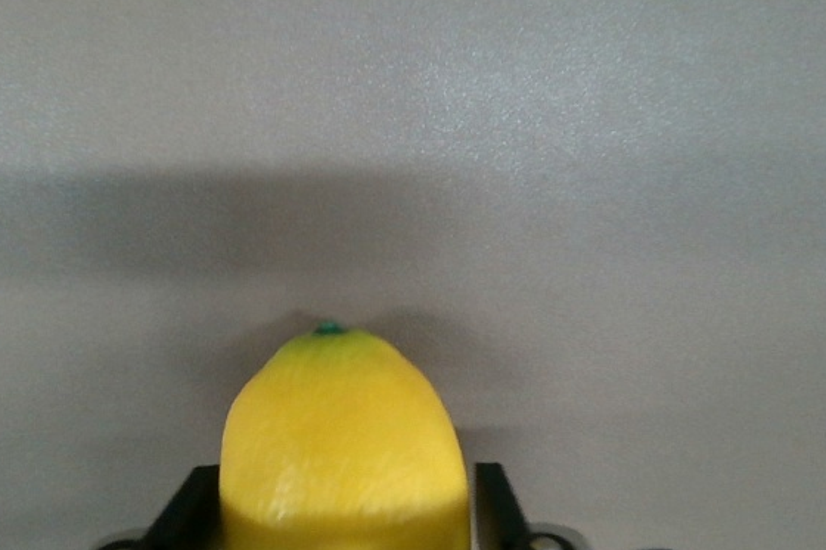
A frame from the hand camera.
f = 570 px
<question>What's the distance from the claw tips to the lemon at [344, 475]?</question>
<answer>49 mm</answer>
